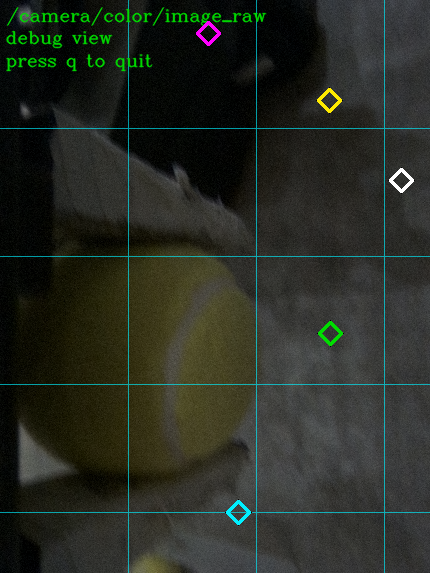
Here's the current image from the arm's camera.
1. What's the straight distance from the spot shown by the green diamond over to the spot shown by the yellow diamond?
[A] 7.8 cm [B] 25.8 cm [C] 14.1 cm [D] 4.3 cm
[B] 25.8 cm
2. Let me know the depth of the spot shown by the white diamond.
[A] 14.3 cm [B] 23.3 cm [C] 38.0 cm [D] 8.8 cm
[C] 38.0 cm
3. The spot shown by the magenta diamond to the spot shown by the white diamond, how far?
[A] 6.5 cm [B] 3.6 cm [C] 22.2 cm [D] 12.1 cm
[C] 22.2 cm
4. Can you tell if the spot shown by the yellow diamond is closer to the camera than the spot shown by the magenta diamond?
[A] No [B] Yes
[A] No
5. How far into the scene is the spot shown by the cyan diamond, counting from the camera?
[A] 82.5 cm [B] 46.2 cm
[B] 46.2 cm
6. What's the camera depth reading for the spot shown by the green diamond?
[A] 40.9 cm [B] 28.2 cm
[A] 40.9 cm
